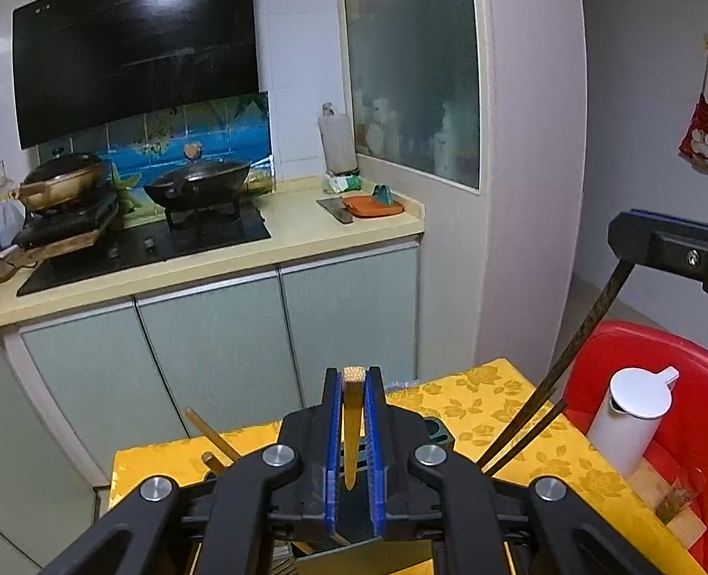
Query: What's nearer the camera in this picture, the point at 250,508 or the point at 203,77?
Result: point at 250,508
Query: please estimate depth for the point at 281,450
(in mm) Roughly is fine. Just the number.
Result: 80
Query: Find which of the point at 470,330 and the point at 258,25 lies farther from the camera.
Result: point at 258,25
Query: Is it more than 2000 millimetres from the camera to the point at 95,161? (Y/N)
Result: N
Query: How far away from the viewer does the point at 481,357 sit, in mm? Roughly is fine. Just the number.
Result: 911
Query: Could you work out the distance between the point at 203,77 and the point at 281,450, in mm? Roughly is fine. Just the number.
Result: 1248
Query: how far is the point at 250,508 from the point at 470,330 in real life
(in mm) Roughly is fine. Just the number.
Result: 886
